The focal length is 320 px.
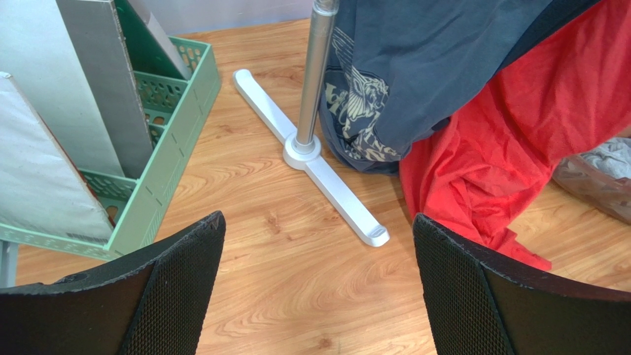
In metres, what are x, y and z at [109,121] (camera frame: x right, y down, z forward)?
(-0.241, -0.068, 0.363)

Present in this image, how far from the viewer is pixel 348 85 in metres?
0.387

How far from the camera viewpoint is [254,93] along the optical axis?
20.85 inches

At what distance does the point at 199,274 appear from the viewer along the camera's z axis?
4.55 inches

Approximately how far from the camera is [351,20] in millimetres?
370

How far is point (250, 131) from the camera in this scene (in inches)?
20.59

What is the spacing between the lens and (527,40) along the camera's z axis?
0.207 meters

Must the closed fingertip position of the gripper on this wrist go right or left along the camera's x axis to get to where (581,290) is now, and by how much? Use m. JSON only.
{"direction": "right", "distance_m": 0.054}

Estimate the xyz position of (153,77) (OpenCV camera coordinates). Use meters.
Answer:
(-0.235, -0.146, 0.448)

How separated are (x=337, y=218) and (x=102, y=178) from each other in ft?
0.999

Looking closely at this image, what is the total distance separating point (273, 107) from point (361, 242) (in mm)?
255

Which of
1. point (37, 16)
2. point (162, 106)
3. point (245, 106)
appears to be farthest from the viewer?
point (245, 106)

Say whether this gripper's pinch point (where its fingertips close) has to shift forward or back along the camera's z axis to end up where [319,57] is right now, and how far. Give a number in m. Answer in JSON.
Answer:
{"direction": "forward", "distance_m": 0.178}

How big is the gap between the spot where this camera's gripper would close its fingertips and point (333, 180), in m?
0.327

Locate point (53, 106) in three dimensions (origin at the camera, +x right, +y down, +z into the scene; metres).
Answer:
(-0.288, -0.080, 0.342)

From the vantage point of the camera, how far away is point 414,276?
443 millimetres

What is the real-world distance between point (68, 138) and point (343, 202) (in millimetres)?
350

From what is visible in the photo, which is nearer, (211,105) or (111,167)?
(111,167)

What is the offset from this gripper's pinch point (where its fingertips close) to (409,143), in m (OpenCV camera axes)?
(0.087, -0.055, 0.158)

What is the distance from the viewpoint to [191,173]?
0.479 meters

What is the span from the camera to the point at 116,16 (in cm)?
29.7

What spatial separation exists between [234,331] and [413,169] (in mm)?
302

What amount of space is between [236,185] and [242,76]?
7.56 inches

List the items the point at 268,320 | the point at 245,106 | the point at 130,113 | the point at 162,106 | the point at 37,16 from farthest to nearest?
the point at 245,106
the point at 162,106
the point at 268,320
the point at 130,113
the point at 37,16

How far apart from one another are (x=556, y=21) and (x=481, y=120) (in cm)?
19.1

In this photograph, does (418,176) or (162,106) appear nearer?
(418,176)

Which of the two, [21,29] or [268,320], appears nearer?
[21,29]
